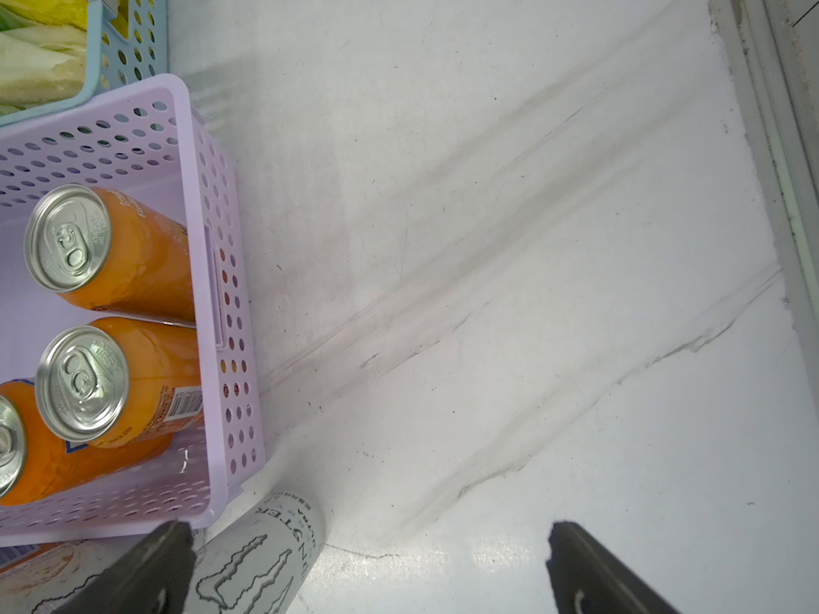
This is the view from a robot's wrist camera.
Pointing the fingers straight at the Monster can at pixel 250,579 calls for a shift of 5.9 cm left and 9.2 cm down.
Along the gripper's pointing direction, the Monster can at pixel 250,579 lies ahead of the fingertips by 4.7 cm.
